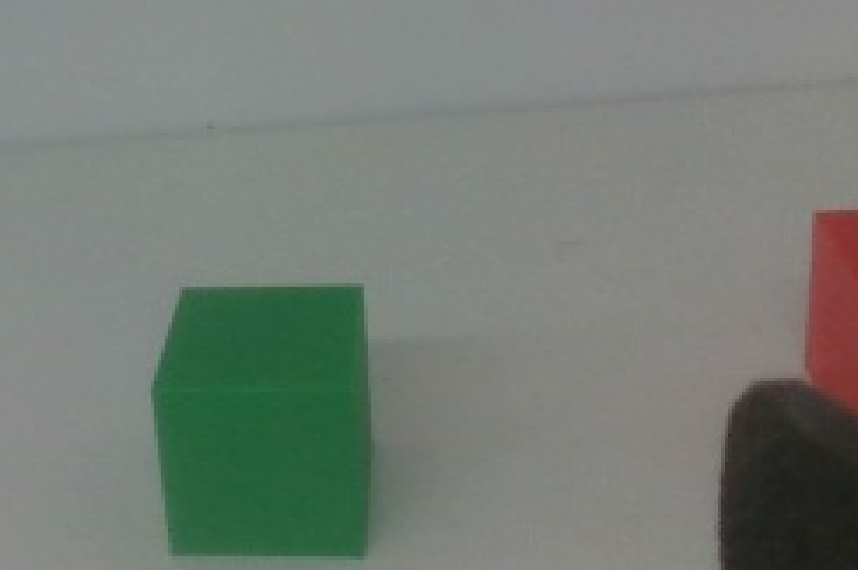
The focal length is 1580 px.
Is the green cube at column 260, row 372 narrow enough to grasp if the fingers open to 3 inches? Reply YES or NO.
YES

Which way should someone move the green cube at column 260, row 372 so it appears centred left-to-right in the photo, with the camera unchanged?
Right

